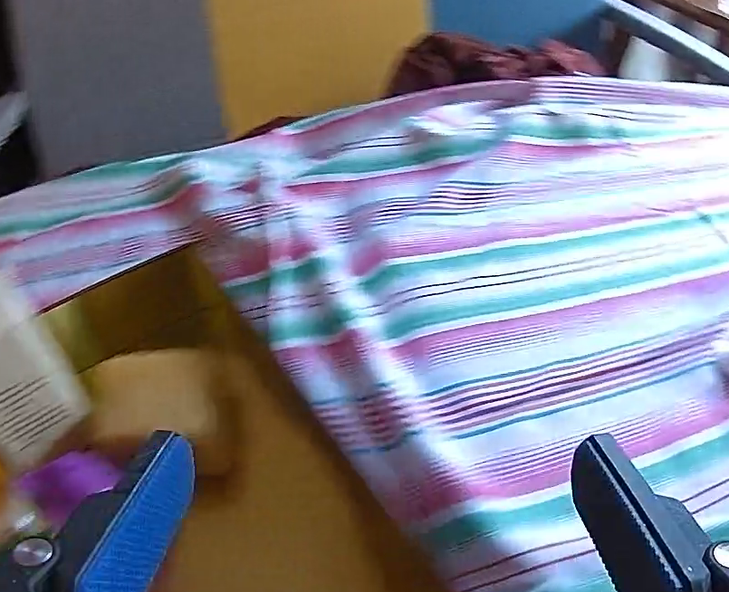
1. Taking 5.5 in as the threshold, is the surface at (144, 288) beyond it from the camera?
Yes.
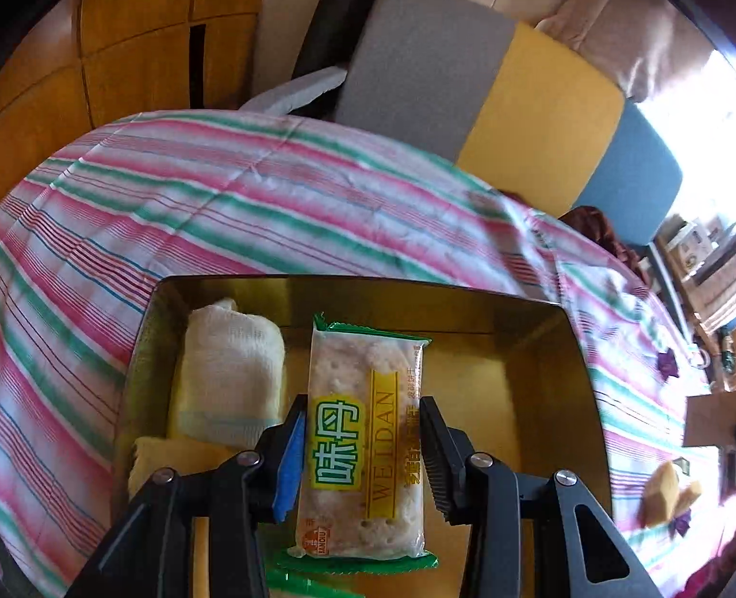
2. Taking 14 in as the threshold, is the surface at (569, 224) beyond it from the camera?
Yes.
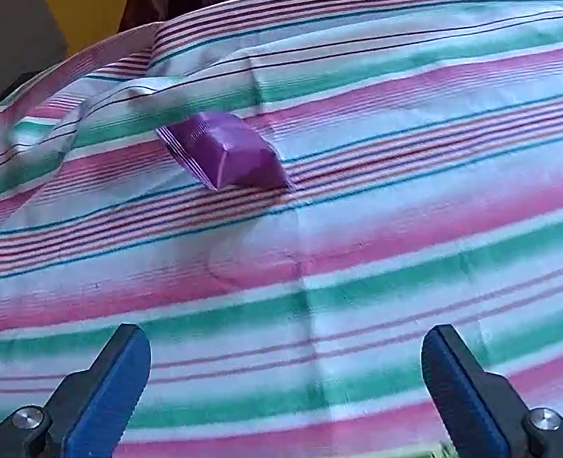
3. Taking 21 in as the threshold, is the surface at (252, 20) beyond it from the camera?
No.
